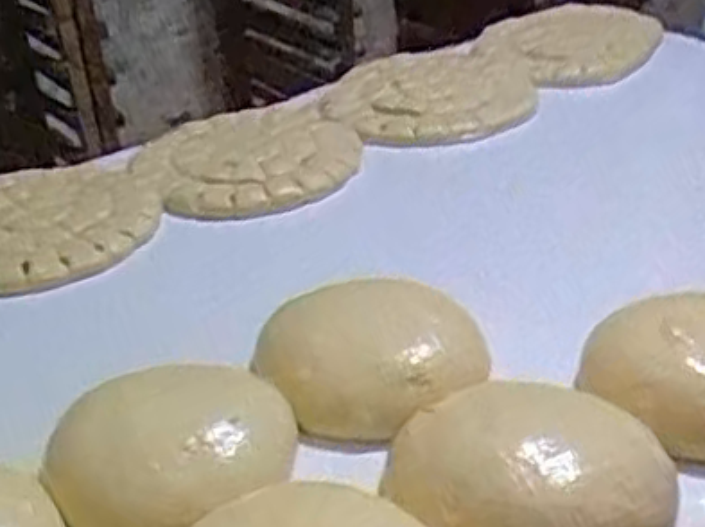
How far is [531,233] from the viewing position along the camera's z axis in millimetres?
1540

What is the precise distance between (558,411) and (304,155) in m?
0.637

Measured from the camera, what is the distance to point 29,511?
0.760 m

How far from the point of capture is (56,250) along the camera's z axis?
1.142 meters

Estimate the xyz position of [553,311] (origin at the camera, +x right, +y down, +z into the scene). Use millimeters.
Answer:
(309, 74, 1603)

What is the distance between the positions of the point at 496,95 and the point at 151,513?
0.874 metres

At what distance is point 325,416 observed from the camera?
2.850ft

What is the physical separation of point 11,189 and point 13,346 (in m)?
0.226

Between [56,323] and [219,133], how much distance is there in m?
0.372

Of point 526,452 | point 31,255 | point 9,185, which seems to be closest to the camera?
point 526,452

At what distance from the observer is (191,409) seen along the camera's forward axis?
81.1 centimetres

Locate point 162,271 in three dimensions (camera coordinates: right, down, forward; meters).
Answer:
(-0.228, 0.010, 1.221)

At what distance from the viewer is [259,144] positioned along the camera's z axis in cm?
136.5

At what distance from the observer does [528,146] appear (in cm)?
147.0

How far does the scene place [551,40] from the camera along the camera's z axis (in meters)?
1.593

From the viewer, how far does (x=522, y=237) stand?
153.3 cm

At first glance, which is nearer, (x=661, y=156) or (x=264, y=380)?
(x=264, y=380)

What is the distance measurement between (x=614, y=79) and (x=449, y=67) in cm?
24.4

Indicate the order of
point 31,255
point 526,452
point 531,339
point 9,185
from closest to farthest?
point 526,452
point 31,255
point 9,185
point 531,339

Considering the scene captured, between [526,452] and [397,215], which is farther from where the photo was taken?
[397,215]

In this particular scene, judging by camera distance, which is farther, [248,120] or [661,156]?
[661,156]

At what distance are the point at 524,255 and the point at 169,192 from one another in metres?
0.567

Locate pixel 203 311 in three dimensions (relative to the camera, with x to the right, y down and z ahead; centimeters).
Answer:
(-19.1, 6.1, 130.6)
